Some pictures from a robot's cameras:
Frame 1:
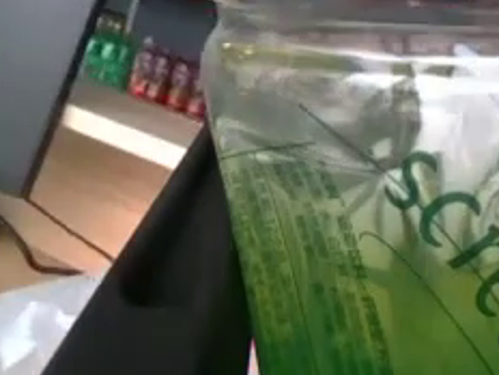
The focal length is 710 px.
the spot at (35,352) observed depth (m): 0.32
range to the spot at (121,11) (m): 2.38
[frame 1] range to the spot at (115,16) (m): 2.35
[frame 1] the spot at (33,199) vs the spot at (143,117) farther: spot at (33,199)
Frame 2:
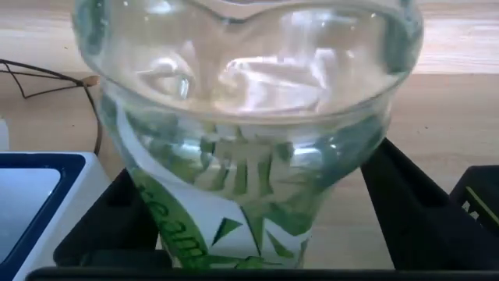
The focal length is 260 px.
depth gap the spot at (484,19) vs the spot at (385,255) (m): 0.19
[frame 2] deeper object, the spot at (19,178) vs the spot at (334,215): spot at (334,215)
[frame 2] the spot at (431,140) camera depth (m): 0.30
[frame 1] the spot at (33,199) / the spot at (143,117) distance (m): 0.19
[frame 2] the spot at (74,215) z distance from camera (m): 0.15
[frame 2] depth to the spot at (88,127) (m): 0.33
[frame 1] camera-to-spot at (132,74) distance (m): 2.12
